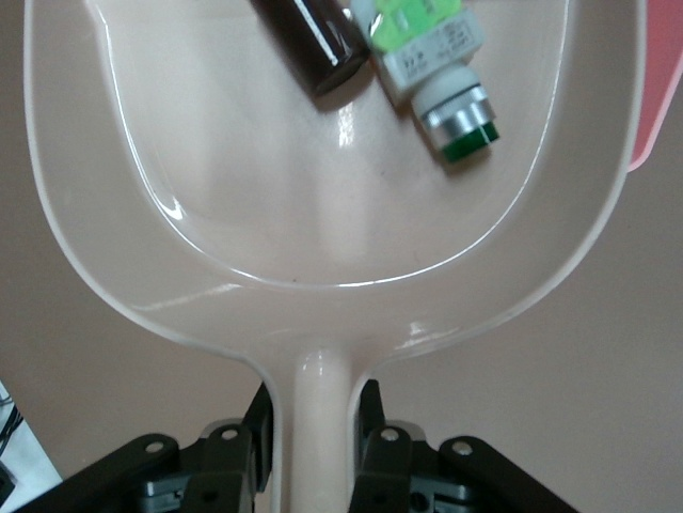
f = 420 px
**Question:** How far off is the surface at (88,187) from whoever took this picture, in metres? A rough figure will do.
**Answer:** Approx. 0.17 metres

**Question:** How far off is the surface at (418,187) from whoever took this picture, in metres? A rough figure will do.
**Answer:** Approx. 0.19 metres

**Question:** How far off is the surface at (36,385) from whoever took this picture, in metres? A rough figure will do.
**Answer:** Approx. 0.47 metres

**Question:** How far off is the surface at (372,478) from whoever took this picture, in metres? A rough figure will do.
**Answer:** Approx. 0.09 metres

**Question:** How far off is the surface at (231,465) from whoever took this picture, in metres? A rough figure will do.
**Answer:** Approx. 0.10 metres

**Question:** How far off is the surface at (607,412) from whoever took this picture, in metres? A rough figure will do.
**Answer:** Approx. 0.49 metres

